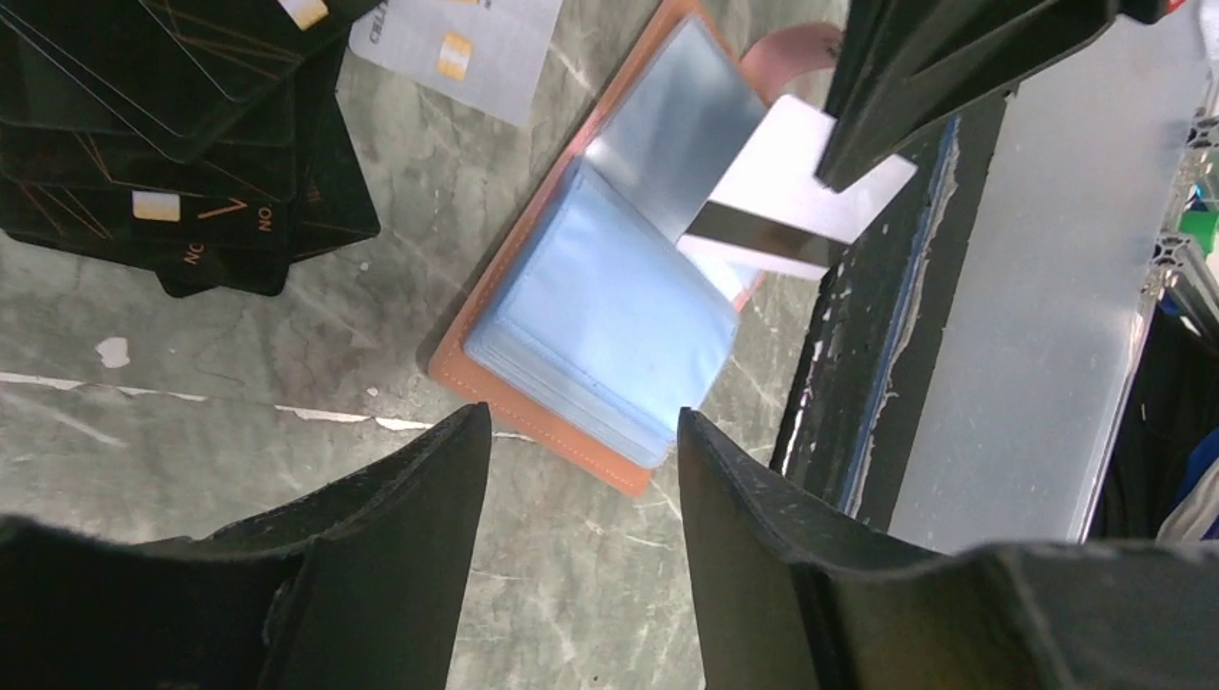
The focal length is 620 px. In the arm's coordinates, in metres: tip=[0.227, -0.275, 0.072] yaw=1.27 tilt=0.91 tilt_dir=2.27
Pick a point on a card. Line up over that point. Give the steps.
Card: at (243, 39)
Where the gripper would land: (484, 379)
Error right in the picture ≈ -0.061 m
Error up in the picture ≈ 0.087 m
Picture right, in the arm's axes = (cos(yaw), sin(yaw)) = (cos(1.27), sin(1.27)) = (0.296, 0.955)
Picture up, in the arm's axes = (-sin(yaw), cos(yaw)) = (-0.955, 0.296)
Move = error right × picture right + error up × picture up = -0.061 × (0.296, 0.955) + 0.087 × (-0.955, 0.296) = (-0.101, -0.033) m
New position = tip + move = (0.227, -0.275) + (-0.101, -0.033) = (0.126, -0.308) m
Length of the move = √((-0.101)² + (-0.033)²) = 0.106 m
Lined up to begin with (within 0.02 m)? 0.106 ≥ 0.02, so no
